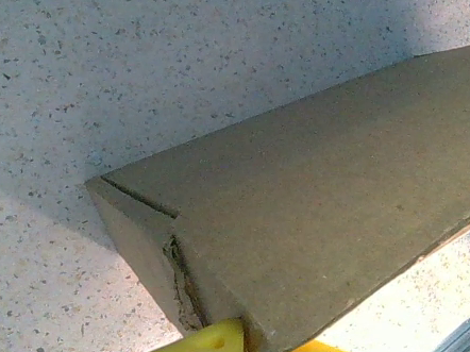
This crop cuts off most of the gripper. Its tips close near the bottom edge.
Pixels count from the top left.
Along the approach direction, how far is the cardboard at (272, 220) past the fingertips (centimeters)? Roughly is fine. 3 centimeters or so.
